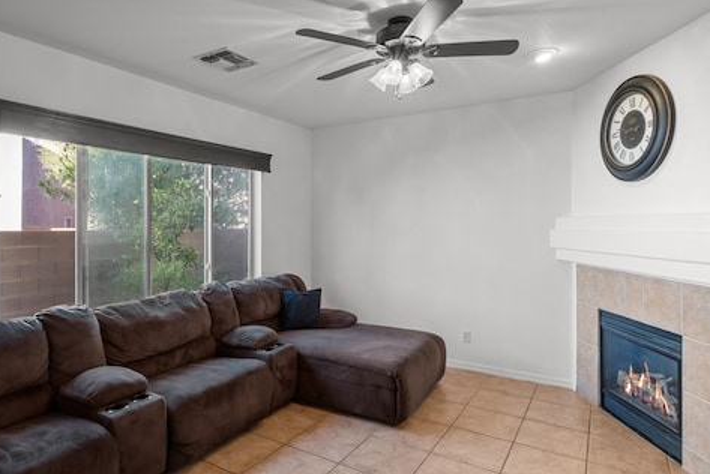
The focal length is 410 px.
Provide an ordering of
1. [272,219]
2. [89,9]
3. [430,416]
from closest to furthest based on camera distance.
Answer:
[89,9] → [430,416] → [272,219]

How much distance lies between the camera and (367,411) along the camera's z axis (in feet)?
10.2

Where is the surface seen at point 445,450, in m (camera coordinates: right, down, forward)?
(0.58, 1.41, 2.74)

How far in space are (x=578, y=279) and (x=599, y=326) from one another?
44 centimetres

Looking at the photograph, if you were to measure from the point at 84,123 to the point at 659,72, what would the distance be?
388cm

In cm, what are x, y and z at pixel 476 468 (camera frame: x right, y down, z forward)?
(73, 141, 255)

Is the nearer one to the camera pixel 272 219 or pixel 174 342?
pixel 174 342

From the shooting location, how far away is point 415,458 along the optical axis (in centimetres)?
264

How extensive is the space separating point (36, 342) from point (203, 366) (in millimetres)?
1063

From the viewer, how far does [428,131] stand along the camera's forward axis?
4.45m

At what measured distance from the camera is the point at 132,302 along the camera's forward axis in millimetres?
2880

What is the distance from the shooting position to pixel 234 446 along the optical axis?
2716 mm

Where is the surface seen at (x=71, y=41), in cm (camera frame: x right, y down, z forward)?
(-184, -127, 257)

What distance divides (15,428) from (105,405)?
42 cm

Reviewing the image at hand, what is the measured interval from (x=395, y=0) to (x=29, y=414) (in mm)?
2954

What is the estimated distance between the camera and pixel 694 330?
2567mm

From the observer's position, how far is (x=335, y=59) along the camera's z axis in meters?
2.95

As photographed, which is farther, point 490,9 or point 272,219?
point 272,219

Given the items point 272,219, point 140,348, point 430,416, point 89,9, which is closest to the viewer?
point 89,9

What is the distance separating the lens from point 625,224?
10.1 feet

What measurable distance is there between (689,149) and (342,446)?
2838mm

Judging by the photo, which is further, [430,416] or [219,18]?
[430,416]

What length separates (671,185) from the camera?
2.77 metres
